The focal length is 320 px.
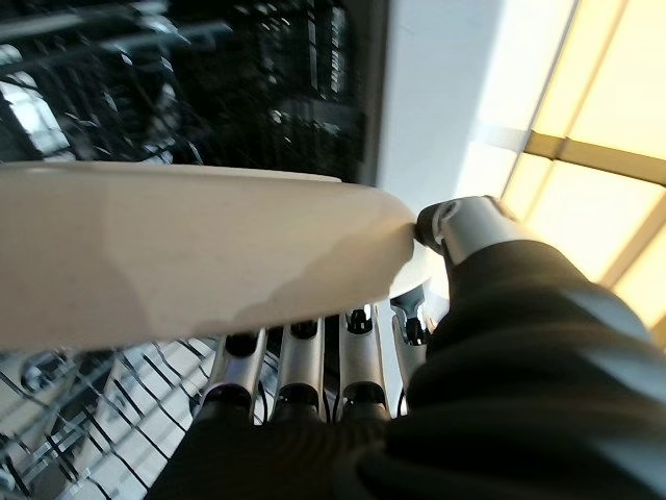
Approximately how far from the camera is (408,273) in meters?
0.099

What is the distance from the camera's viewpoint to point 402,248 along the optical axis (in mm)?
99

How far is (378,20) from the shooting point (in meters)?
0.136

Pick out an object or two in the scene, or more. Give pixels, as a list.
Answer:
- plate [187,256]
- rack wires [94,426]
